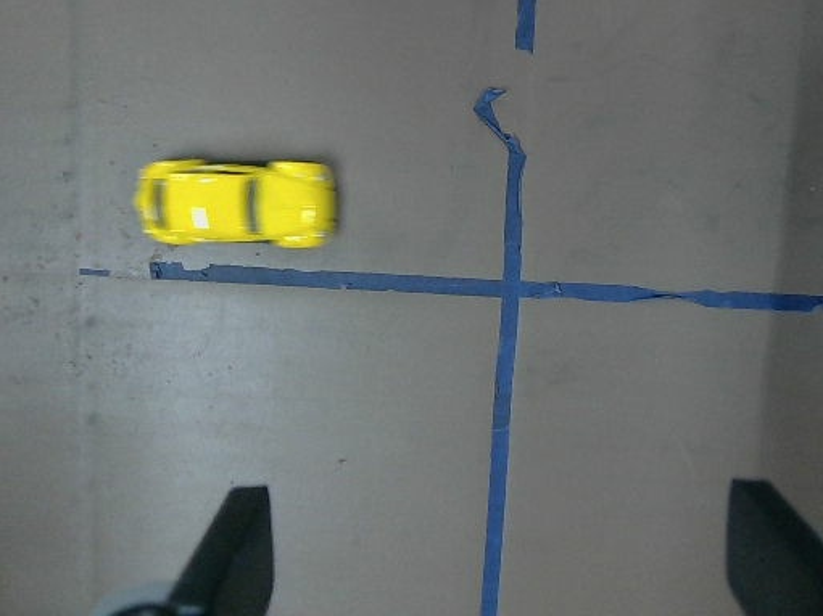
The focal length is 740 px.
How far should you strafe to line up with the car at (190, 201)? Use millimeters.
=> Left 149 mm
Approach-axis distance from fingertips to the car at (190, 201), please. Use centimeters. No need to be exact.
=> 25 cm
